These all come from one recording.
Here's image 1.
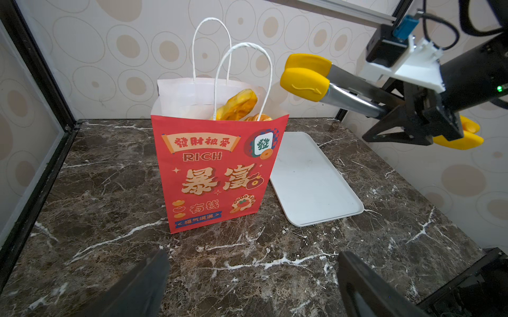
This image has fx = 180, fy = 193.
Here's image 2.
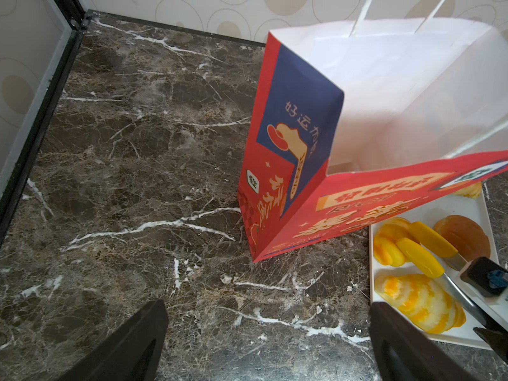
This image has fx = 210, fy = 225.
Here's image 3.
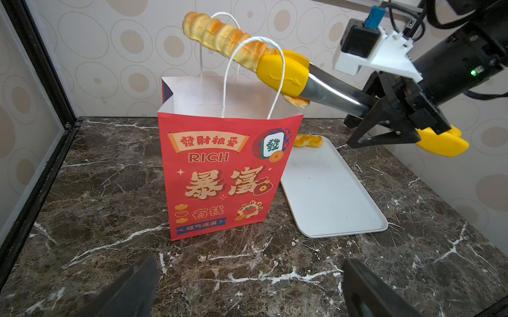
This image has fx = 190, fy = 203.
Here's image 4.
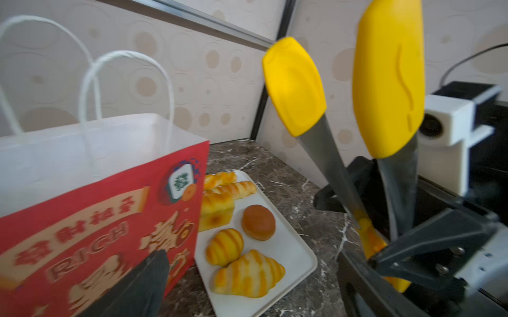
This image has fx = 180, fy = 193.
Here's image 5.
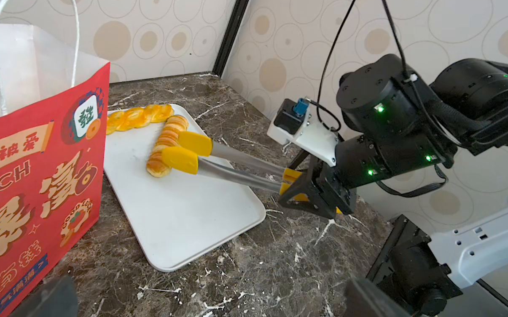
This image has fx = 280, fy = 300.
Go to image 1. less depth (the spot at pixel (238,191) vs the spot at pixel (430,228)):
the spot at pixel (238,191)
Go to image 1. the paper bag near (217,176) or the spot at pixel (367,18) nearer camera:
the paper bag near (217,176)
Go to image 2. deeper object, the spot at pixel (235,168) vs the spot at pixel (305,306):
the spot at pixel (235,168)
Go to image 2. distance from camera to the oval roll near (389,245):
34.9 cm
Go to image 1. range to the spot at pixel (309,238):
44.5 cm
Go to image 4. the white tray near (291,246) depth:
46.6 cm
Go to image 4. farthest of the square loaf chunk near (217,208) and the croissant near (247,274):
the square loaf chunk
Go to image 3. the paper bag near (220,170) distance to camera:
31.7 cm
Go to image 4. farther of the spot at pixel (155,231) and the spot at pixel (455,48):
the spot at pixel (455,48)
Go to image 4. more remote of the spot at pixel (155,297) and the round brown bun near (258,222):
the round brown bun near (258,222)
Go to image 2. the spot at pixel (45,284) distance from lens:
29.7 cm
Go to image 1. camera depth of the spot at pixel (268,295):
34.4 cm
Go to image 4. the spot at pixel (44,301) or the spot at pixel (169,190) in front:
the spot at pixel (44,301)
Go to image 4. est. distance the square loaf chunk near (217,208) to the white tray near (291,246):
21.9 cm
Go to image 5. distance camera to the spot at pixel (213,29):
91.7 cm
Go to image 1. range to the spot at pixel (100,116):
61.4 cm
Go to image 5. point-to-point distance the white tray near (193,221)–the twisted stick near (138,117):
25.8 cm
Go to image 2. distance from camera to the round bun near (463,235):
35.3 cm
